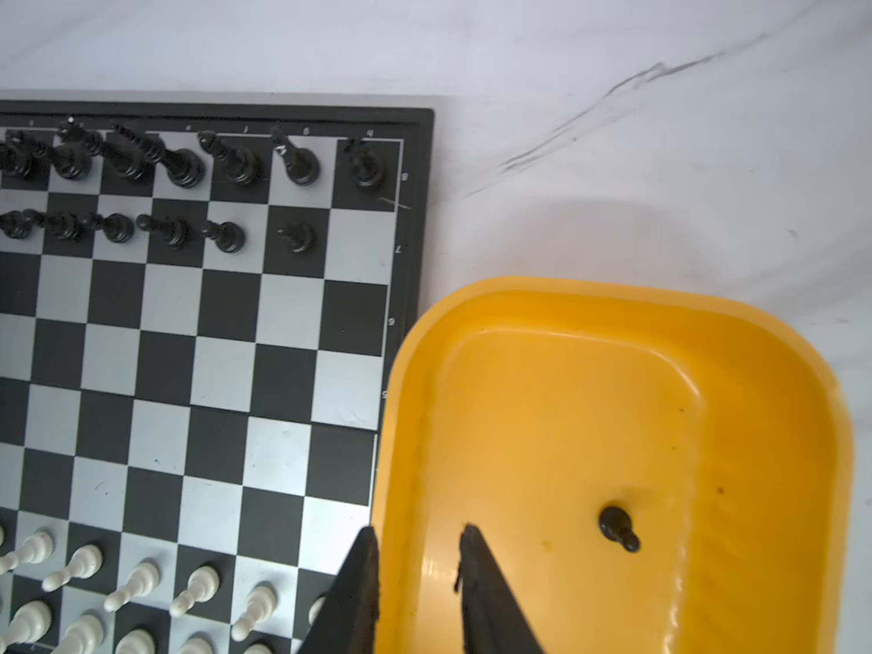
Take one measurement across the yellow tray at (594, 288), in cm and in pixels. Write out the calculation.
Actual span ≈ 16.4 cm
Edges: (376, 484), (849, 484)
Span in the image = 849 - 376 = 473 px
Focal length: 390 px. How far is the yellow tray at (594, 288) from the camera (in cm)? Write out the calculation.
Distance from the camera = focal length × actual span / span in the image = 390 × 16.4 / 473 = 13.5 cm
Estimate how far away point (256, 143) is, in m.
0.21
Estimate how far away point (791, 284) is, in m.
0.19
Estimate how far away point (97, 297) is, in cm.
22.6
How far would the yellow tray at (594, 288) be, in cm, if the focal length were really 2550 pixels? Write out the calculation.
Distance from the camera = focal length × actual span / span in the image = 2550 × 16.4 / 473 = 88.4 cm
